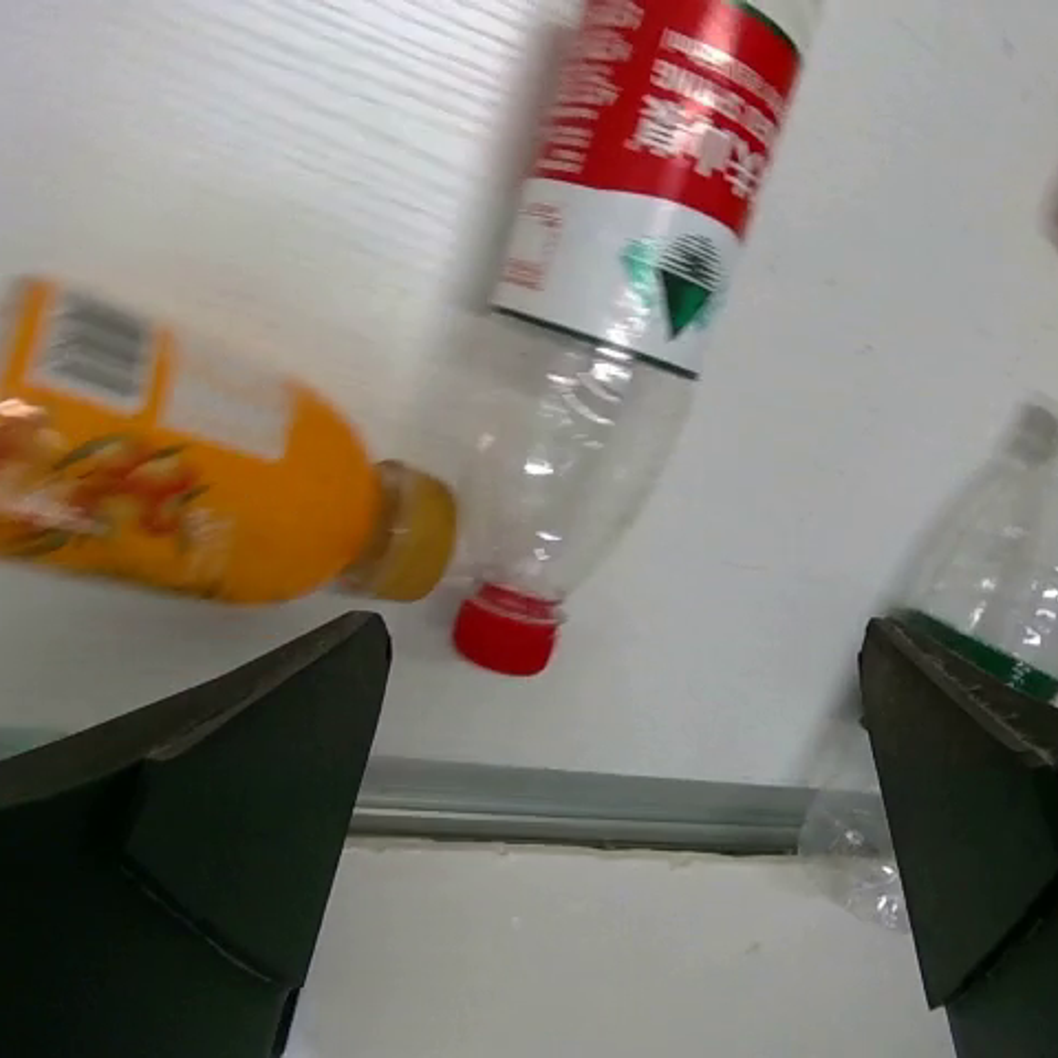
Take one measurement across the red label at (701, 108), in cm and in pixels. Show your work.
Actual size ≈ 5.9 cm
Opposite edges: (563, 69), (779, 130)
Size in the image = sqrt((779 - 563)^2 + (130 - 69)^2) = 224 px
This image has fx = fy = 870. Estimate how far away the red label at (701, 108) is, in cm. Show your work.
Distance from the camera = focal length * actual size / size in the image = 870 * 5.9 / 224 = 22.9 cm
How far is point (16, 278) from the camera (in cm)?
21.7
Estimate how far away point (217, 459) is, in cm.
18.8
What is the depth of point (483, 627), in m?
0.254
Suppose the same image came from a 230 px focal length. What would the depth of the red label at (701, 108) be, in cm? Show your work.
Distance from the camera = focal length * actual size / size in the image = 230 * 5.9 / 224 = 6.1 cm
